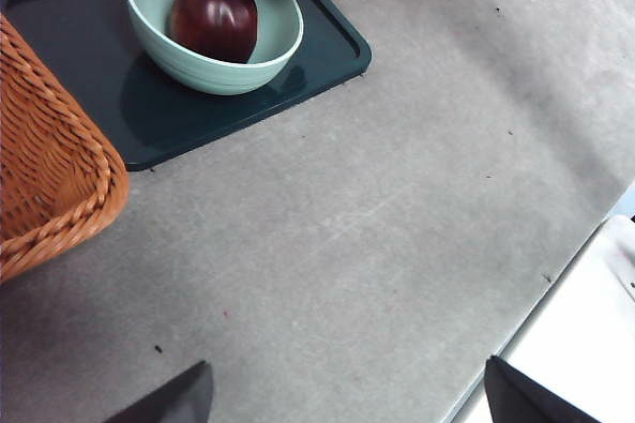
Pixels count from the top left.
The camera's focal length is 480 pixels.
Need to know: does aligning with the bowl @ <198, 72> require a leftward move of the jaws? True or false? True.
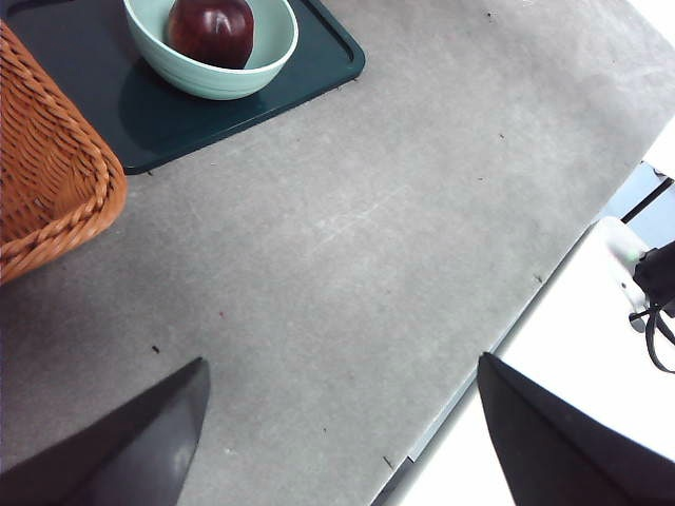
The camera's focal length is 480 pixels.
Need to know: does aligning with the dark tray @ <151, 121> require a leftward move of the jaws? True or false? True.
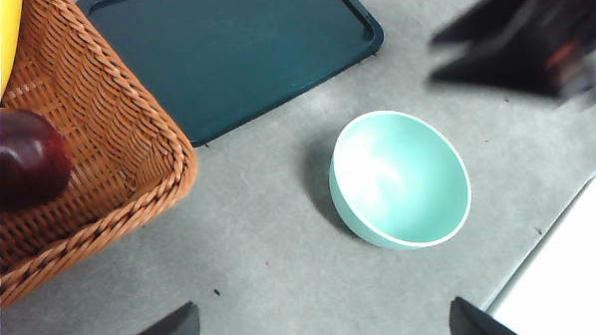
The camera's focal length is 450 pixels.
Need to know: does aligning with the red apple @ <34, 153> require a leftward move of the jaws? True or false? True.
